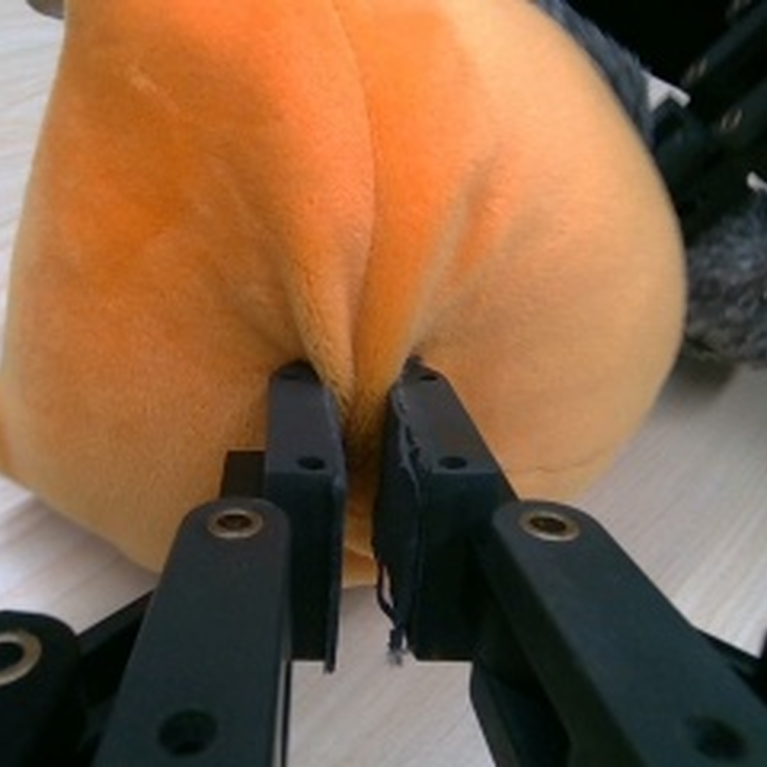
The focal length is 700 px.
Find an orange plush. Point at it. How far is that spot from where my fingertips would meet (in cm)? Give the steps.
Where the fingertips would meet: at (353, 430), depth: about 11.4 cm
Orange plush: at (346, 190), depth: about 8.2 cm
Forward = object depth - fingertip depth = 8.2 - 11.4 = -3.2 cm
Right of the fingertips: about -0.3 cm
Down from the fingertips: about -3.0 cm
Distance = sqrt(forward^2 + right^2 + down^2) = sqrt((-3.2)^2 + (-0.3)^2 + (-3.0)^2) = 4.4 cm
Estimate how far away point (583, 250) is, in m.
0.09
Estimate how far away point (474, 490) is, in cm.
7.4
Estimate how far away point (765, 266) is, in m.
0.18
